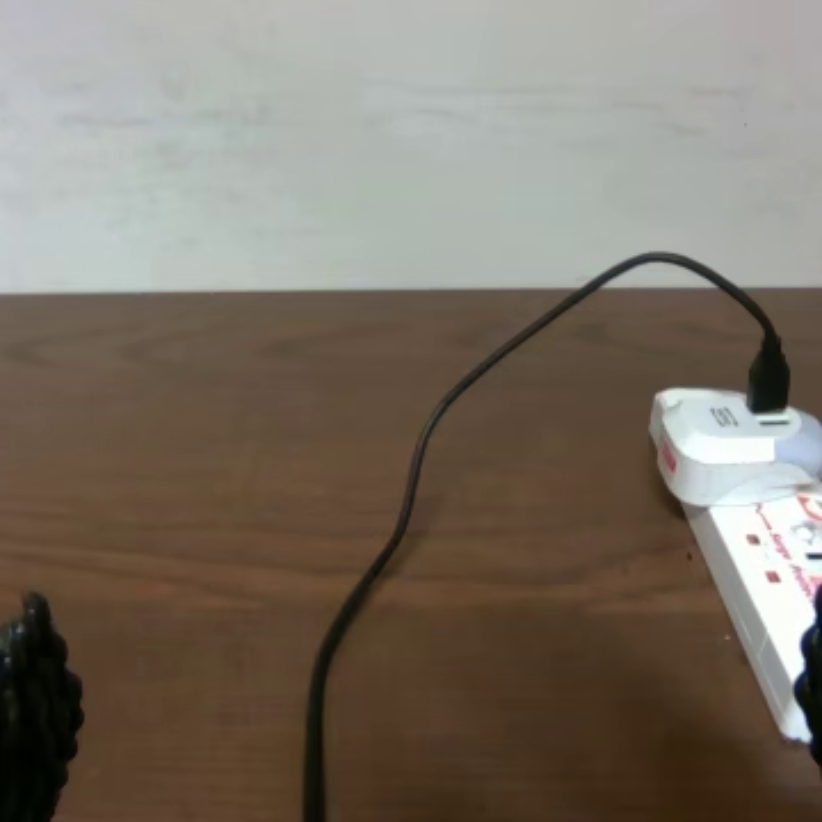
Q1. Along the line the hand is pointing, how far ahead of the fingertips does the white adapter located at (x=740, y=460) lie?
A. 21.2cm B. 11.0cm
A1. A

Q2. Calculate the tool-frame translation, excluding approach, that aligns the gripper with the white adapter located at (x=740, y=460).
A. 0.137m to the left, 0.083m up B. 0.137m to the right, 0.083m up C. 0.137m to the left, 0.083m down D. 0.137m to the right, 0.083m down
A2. D

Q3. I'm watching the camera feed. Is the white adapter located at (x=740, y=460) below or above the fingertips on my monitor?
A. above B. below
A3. A

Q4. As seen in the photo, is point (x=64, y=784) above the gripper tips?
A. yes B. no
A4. B

